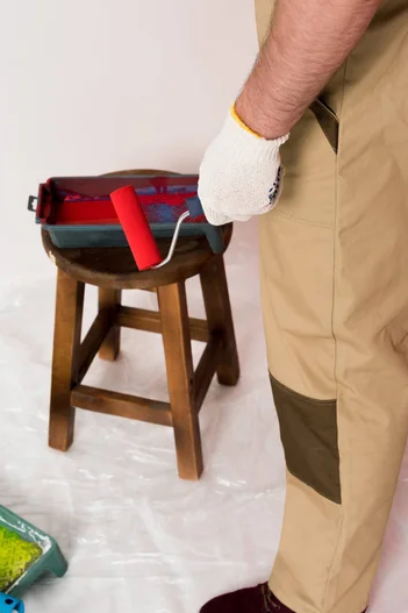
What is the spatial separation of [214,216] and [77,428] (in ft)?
2.28

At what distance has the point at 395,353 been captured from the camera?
817 millimetres

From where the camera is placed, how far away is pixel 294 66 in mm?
591

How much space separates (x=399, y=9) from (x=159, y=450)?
35.7 inches

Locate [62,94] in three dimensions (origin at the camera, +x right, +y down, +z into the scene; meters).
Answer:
(-0.29, -0.43, 1.43)

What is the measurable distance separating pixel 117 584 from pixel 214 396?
1.44 ft

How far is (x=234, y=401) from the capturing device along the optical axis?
1415 millimetres

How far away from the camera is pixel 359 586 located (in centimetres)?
98

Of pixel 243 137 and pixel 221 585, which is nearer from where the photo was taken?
pixel 243 137

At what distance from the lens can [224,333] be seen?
1350 mm

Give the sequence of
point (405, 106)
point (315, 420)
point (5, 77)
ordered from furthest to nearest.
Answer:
point (5, 77), point (315, 420), point (405, 106)

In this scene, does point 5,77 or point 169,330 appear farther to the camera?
point 5,77

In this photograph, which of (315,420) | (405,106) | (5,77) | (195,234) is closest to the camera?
(405,106)

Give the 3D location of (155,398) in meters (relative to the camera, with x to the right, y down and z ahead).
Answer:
(-0.10, 0.19, 1.43)

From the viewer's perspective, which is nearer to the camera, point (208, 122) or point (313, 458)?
point (313, 458)

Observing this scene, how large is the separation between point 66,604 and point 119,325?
0.54m

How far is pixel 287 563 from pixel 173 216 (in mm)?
543

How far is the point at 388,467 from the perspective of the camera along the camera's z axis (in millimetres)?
877

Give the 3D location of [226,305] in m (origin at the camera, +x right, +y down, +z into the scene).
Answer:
(0.04, 0.00, 1.31)

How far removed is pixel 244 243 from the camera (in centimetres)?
171

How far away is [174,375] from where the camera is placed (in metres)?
1.15

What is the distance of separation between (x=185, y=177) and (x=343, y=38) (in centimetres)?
61

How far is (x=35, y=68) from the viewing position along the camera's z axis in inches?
54.4
